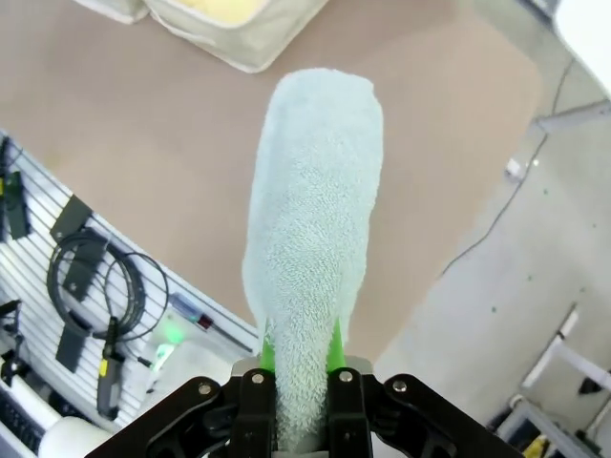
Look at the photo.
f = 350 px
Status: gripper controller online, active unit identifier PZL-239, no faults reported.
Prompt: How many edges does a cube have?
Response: Twelve edges.

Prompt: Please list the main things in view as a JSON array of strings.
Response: ["pale green cloth", "black gripper with green tips", "brown surface", "cream fabric bin", "coiled black cable", "ridged metallic surface", "pale floor"]

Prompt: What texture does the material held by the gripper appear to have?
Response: A soft, looped terry texture.

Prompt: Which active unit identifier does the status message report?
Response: PZL-239

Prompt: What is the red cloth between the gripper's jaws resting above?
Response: The cloth is pale green, not red; it is above a brown surface.

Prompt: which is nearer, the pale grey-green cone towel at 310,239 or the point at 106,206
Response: pale grey-green cone towel at 310,239

